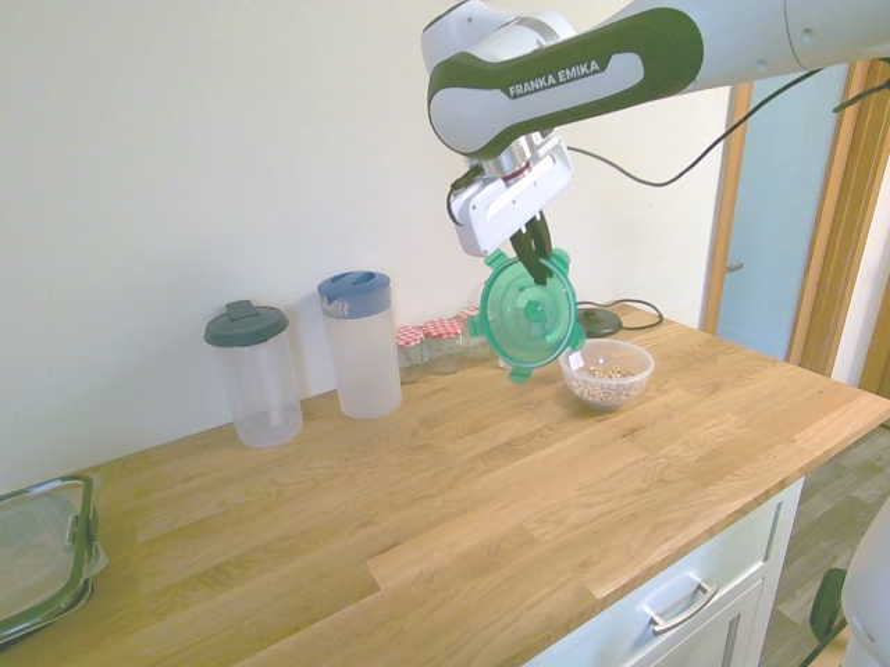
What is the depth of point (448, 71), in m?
0.498
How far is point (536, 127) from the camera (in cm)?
47.7
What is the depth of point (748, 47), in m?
0.377
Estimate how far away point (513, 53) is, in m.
0.506
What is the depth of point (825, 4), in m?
0.336
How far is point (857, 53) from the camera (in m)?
0.356
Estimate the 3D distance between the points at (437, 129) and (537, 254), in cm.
26.2
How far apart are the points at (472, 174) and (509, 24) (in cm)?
16.4
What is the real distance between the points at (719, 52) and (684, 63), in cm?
2.4
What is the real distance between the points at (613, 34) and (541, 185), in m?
0.316
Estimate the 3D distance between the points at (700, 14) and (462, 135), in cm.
21.4
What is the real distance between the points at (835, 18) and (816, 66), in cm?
4.3
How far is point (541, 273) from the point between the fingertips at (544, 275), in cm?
2.1
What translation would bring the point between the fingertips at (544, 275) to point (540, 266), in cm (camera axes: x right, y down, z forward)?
-1.0, -1.1, -2.5
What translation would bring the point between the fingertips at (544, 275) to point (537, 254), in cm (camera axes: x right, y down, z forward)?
-1.5, -2.5, -3.3
